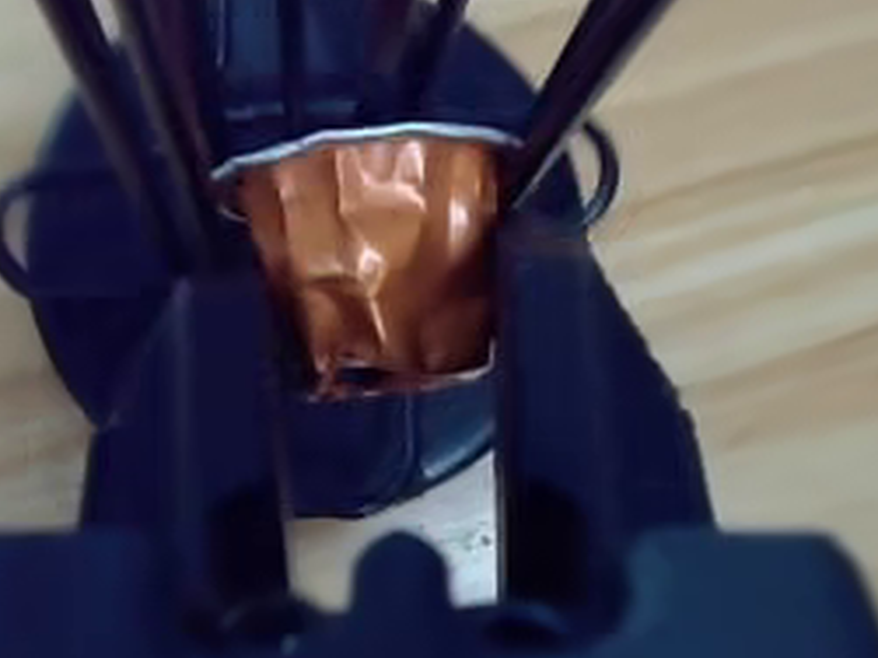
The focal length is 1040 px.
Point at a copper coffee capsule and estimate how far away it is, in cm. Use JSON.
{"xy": [369, 222], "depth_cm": 10.5}
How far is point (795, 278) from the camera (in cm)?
22.1
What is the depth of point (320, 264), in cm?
10.4
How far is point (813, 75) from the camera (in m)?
0.230
